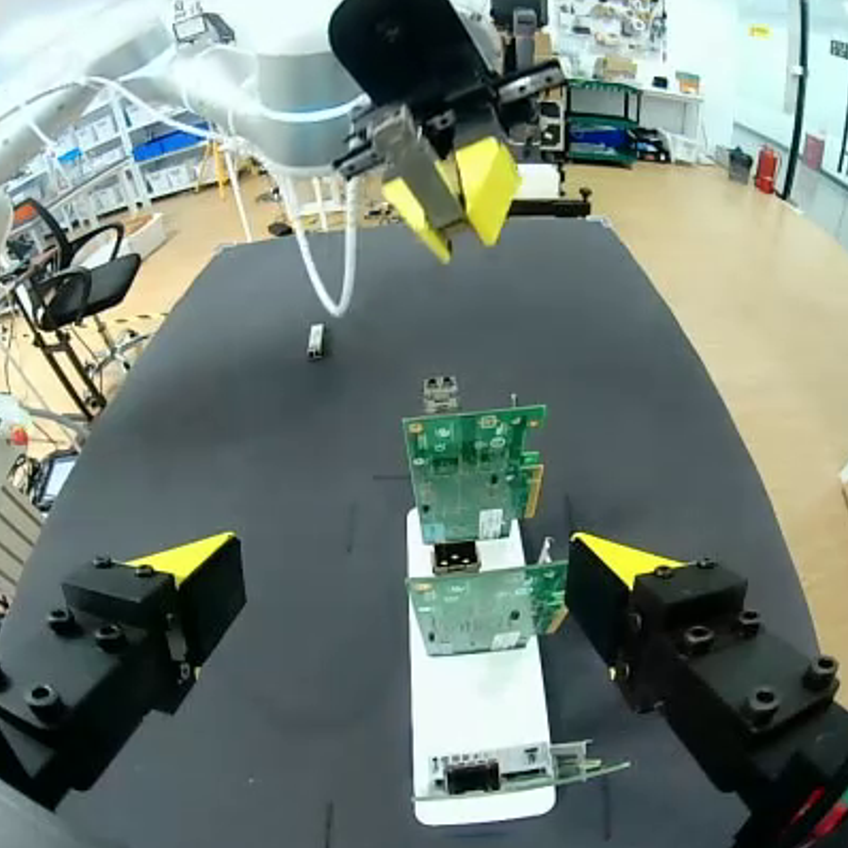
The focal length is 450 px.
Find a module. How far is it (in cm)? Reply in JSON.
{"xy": [476, 474], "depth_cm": 22.5}
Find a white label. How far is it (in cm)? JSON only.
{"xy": [488, 520], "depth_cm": 25.6}
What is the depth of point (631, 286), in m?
0.52
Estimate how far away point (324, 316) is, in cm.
53.0
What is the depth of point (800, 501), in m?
0.99
